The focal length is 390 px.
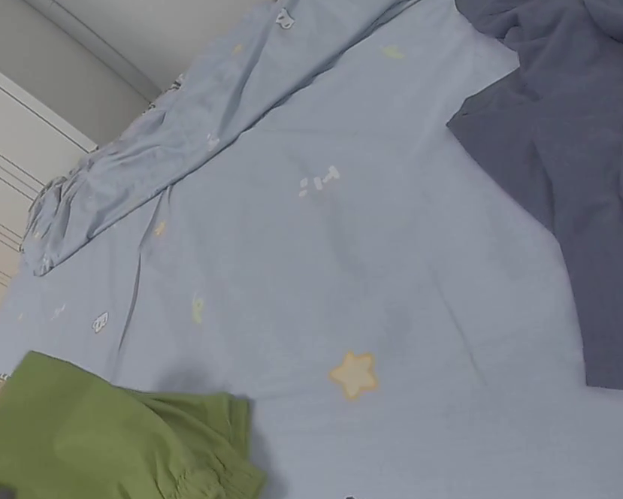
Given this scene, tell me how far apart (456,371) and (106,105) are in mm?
1556

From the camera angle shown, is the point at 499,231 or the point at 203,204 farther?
the point at 203,204

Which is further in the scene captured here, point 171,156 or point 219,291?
point 171,156

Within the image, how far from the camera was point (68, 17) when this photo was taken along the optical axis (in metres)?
1.311

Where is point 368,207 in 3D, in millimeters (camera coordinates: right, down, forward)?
(55, -41, 398)

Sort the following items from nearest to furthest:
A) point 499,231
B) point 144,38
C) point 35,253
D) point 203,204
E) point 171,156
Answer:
point 499,231, point 203,204, point 171,156, point 35,253, point 144,38

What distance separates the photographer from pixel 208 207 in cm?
57.2

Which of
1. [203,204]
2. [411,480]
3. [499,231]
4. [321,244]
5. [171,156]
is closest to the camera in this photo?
[411,480]

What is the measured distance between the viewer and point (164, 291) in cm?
50.4

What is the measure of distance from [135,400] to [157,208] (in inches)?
18.30

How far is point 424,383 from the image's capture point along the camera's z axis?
268 millimetres

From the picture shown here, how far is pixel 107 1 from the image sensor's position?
4.323 feet

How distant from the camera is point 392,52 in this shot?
1.774 feet

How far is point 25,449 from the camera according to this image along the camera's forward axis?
0.760ft

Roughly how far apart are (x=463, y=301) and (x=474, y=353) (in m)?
0.040

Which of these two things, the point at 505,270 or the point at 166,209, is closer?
the point at 505,270

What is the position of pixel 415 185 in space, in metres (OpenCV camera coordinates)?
(0.097, -0.059, 0.381)

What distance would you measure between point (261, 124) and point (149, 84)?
1276mm

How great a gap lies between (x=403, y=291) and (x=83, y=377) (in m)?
0.283

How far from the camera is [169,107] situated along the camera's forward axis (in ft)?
2.803

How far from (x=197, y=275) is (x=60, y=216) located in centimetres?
69.4

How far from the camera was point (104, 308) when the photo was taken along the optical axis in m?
0.571

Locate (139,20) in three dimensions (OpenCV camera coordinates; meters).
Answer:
(-0.614, -0.968, 1.410)
